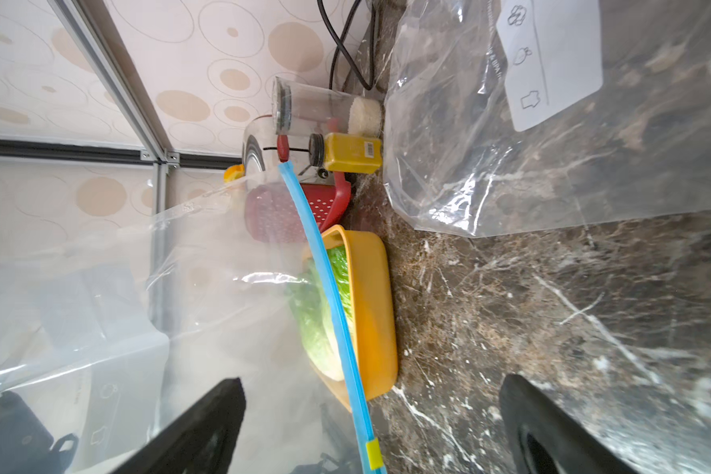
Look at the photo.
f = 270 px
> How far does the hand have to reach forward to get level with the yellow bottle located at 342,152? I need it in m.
0.328m.
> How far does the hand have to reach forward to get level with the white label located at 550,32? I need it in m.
0.140m.
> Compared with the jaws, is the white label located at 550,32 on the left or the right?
Right.
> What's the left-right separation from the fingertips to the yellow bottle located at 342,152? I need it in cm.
Left: 4.5cm.
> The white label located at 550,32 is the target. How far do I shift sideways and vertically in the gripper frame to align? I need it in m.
Right: 0.109m, then up: 0.120m.
